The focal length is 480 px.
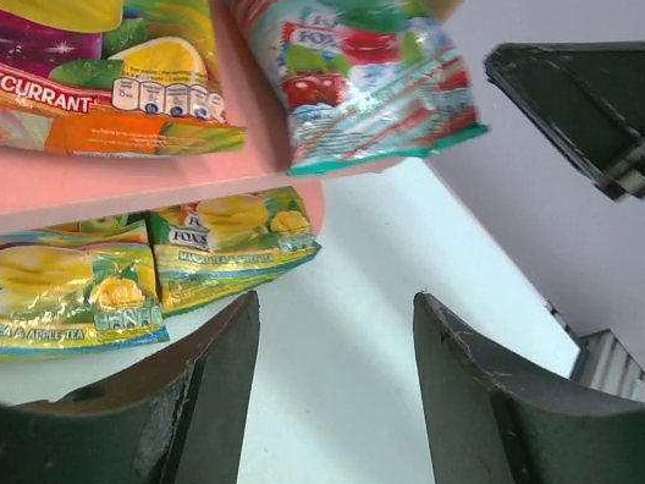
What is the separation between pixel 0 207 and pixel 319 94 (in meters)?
0.133

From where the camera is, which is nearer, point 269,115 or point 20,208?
point 20,208

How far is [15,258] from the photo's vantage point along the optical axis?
0.279 metres

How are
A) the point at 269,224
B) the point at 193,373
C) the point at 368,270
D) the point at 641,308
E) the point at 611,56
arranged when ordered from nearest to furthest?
the point at 193,373
the point at 611,56
the point at 269,224
the point at 368,270
the point at 641,308

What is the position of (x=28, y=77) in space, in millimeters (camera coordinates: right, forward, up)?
(-93, 154, 52)

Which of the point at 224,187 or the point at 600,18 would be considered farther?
the point at 600,18

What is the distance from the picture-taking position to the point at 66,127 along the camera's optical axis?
157 millimetres

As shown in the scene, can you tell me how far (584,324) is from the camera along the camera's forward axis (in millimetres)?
665

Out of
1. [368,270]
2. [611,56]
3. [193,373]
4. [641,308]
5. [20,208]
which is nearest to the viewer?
[193,373]

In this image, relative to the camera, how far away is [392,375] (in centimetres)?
44.1

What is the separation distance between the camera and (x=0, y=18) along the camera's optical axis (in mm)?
154

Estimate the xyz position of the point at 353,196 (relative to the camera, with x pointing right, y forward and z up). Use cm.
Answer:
(3.5, 52.5, 5.0)

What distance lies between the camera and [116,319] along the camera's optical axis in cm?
30.2

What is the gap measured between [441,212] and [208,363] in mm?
528

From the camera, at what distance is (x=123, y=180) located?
0.186 m

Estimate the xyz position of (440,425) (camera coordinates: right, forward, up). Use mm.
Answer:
(28, 111, -43)

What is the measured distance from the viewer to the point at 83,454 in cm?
5.2

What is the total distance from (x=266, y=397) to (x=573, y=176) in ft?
1.515

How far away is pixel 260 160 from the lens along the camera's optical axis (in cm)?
22.4

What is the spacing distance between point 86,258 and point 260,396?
164 millimetres

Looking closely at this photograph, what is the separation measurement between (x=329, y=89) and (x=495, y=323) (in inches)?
16.32

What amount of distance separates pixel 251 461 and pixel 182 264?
0.152 metres

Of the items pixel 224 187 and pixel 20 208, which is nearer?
pixel 20 208
